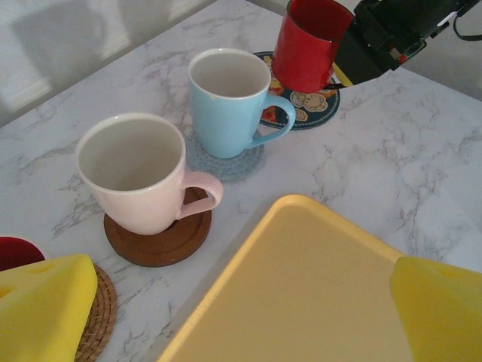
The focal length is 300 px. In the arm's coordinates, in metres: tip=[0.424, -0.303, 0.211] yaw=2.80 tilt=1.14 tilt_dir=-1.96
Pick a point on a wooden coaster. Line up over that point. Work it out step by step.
Wooden coaster: pixel (169, 246)
Where the gripper would land: (220, 345)
Error right in the picture: about -0.055 m
Error up in the picture: about 0.082 m
Picture right, in the arm's axes = (cos(yaw), sin(yaw)) = (cos(2.80), sin(2.80)) = (-0.942, 0.335)
Picture up, in the arm's axes = (-sin(yaw), cos(yaw)) = (-0.335, -0.942)
Move = error right * picture right + error up * picture up = -0.055 * (-0.942, 0.335) + 0.082 * (-0.335, -0.942) = (0.024, -0.096) m
New position = tip + move = (0.424, -0.303) + (0.024, -0.096) = (0.448, -0.399) m
Distance to move = sqrt(0.024^2 + (-0.096)^2) = 0.099 m
Lined up already (within 0.02 m)? 0.099 >= 0.02, so no
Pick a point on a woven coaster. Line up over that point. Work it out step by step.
Woven coaster: pixel (99, 326)
Where the gripper would land: (220, 345)
Error right in the picture: about -0.104 m
Error up in the picture: about 0.011 m
Picture right, in the arm's axes = (cos(yaw), sin(yaw)) = (cos(2.80), sin(2.80)) = (-0.942, 0.335)
Picture up, in the arm's axes = (-sin(yaw), cos(yaw)) = (-0.335, -0.942)
Move = error right * picture right + error up * picture up = -0.104 * (-0.942, 0.335) + 0.011 * (-0.335, -0.942) = (0.094, -0.045) m
New position = tip + move = (0.424, -0.303) + (0.094, -0.045) = (0.518, -0.348) m
Distance to move = sqrt(0.094^2 + (-0.045)^2) = 0.104 m
Lined up already (within 0.02 m)? 0.104 >= 0.02, so no
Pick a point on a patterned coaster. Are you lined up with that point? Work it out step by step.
Patterned coaster: pixel (315, 108)
Where the gripper would land: (220, 345)
Error right in the picture: about 0.124 m
Error up in the picture: about 0.309 m
Picture right, in the arm's axes = (cos(yaw), sin(yaw)) = (cos(2.80), sin(2.80)) = (-0.942, 0.335)
Picture up, in the arm's axes = (-sin(yaw), cos(yaw)) = (-0.335, -0.942)
Move = error right * picture right + error up * picture up = 0.124 * (-0.942, 0.335) + 0.309 * (-0.335, -0.942) = (-0.220, -0.250) m
New position = tip + move = (0.424, -0.303) + (-0.220, -0.250) = (0.204, -0.553) m
Distance to move = sqrt((-0.220)^2 + (-0.250)^2) = 0.333 m
Lined up (within 0.02 m)? 0.333 >= 0.02, so no
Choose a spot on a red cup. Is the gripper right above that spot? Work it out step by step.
Red cup: pixel (315, 24)
Where the gripper would land: (220, 345)
Error right in the picture: about 0.097 m
Error up in the picture: about 0.343 m
Picture right, in the arm's axes = (cos(yaw), sin(yaw)) = (cos(2.80), sin(2.80)) = (-0.942, 0.335)
Picture up, in the arm's axes = (-sin(yaw), cos(yaw)) = (-0.335, -0.942)
Move = error right * picture right + error up * picture up = 0.097 * (-0.942, 0.335) + 0.343 * (-0.335, -0.942) = (-0.206, -0.291) m
New position = tip + move = (0.424, -0.303) + (-0.206, -0.291) = (0.218, -0.594) m
Distance to move = sqrt((-0.206)^2 + (-0.291)^2) = 0.357 m
Lined up (within 0.02 m)? 0.357 >= 0.02, so no
